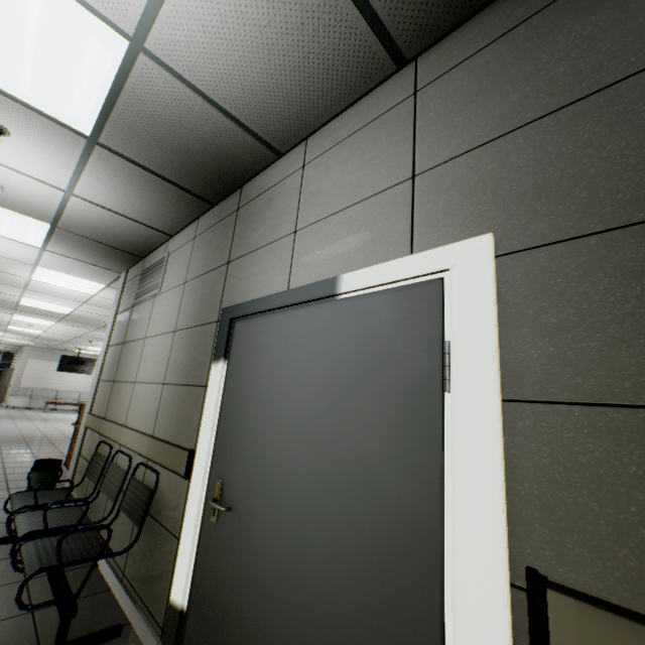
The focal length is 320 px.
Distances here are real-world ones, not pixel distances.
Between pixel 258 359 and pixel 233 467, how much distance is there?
0.63 m

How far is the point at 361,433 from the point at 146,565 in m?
2.16

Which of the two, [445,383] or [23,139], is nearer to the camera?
[445,383]

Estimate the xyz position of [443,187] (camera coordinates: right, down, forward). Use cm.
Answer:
(50, -56, 134)

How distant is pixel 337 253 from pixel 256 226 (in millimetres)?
972

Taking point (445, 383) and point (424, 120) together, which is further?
point (424, 120)

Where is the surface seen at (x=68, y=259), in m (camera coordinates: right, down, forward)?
(-3.74, -0.92, 4.73)

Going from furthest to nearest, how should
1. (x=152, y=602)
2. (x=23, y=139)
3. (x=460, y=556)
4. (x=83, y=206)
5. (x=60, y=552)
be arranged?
(x=83, y=206) → (x=23, y=139) → (x=152, y=602) → (x=60, y=552) → (x=460, y=556)

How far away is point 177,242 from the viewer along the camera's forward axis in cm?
362

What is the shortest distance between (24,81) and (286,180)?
5.43ft

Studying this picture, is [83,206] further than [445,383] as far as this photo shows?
Yes

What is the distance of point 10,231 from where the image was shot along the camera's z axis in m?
3.99

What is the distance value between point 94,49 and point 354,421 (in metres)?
2.36

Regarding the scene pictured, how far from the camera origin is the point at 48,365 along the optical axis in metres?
18.1

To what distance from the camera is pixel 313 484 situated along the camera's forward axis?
141 cm

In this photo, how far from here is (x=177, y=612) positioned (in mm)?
1862

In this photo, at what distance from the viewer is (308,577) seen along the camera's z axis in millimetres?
1313

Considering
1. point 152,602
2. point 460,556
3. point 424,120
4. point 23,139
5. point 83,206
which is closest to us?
point 460,556

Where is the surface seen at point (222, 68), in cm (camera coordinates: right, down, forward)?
(-55, -139, 177)

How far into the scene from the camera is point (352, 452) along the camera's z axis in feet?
4.32

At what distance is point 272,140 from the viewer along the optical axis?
2.22 m

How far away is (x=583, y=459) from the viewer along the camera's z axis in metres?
0.84

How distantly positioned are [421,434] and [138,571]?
2.54 m
